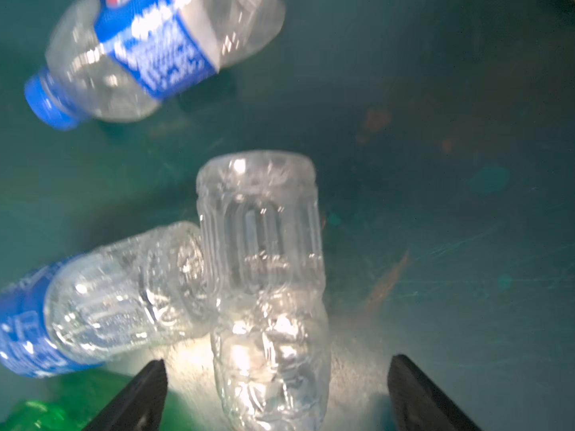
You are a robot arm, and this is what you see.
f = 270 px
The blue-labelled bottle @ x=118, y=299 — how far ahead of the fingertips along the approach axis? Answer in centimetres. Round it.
4 centimetres
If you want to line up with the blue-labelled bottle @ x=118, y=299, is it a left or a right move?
left
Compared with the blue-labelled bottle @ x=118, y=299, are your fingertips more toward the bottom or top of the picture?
bottom
